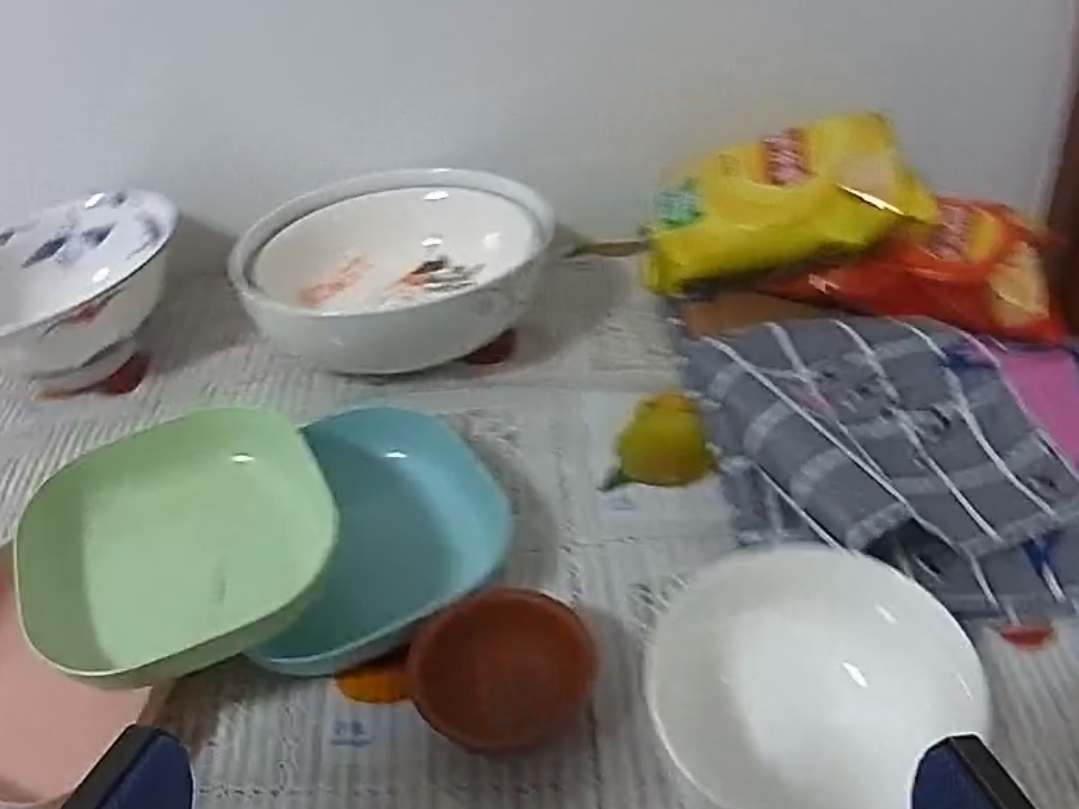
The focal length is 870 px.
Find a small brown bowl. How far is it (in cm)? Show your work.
Position in the image: (505, 668)
Opposite edges: (408, 671), (599, 671)
Apparent size = 599 - 408 = 191 px
Actual size ≈ 7.3 cm
Distance = focal length · actual size / apparent size = 870 · 7.3 / 191 = 33.3 cm
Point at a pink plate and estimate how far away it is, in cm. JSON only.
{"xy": [4, 700], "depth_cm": 33.5}
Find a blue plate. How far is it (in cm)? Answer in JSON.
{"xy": [407, 519], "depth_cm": 40.8}
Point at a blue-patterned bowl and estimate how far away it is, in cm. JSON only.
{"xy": [56, 278], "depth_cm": 54.9}
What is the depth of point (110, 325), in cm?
47.2
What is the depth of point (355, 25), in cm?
50.6
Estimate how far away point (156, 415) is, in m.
0.482
